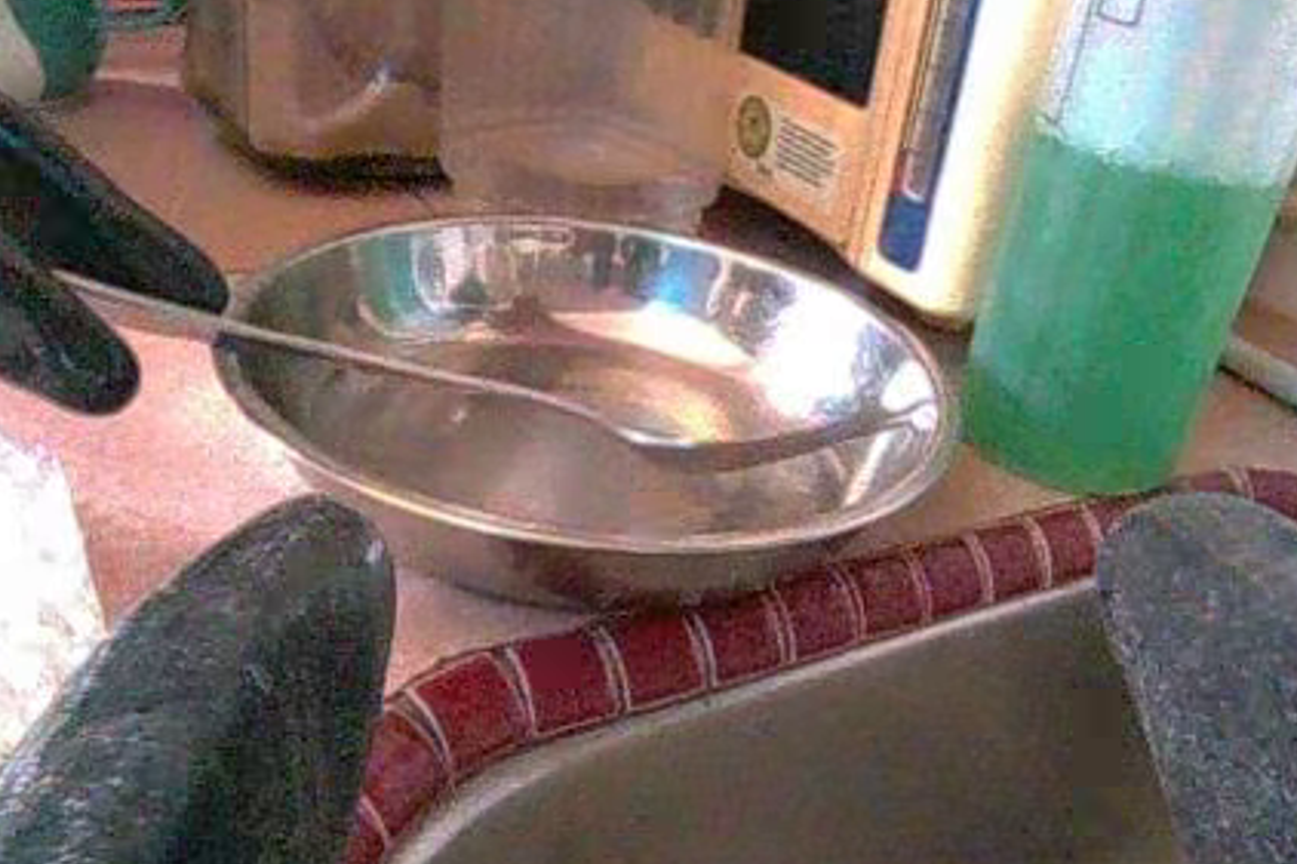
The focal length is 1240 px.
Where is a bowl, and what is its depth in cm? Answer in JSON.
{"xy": [619, 478], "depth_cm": 29.6}
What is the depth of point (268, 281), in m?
0.275
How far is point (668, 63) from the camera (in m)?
0.388
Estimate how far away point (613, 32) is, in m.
0.382
